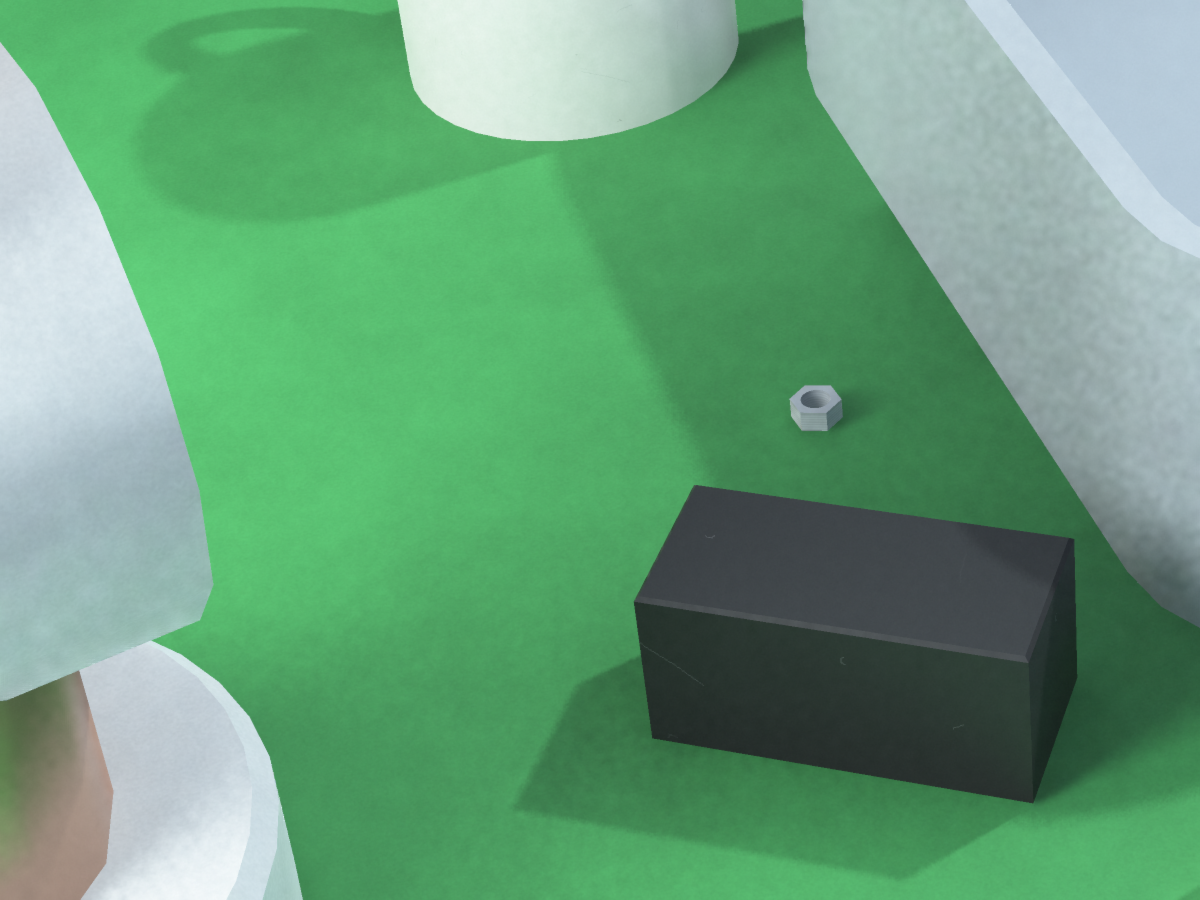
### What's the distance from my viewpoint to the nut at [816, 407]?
Depth: 67.5 cm.

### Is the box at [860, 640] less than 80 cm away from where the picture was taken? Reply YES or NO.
YES

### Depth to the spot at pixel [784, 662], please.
57.4 cm from the camera.

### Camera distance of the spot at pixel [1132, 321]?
About 58.2 cm from the camera.

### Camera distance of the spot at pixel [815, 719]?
The spot at pixel [815, 719] sits about 58.0 cm away.

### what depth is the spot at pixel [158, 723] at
The camera is 56.6 cm from the spot at pixel [158, 723].

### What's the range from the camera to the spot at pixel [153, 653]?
Roughly 58.1 cm.

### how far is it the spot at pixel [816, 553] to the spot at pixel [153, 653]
Somewhere around 12.4 cm.

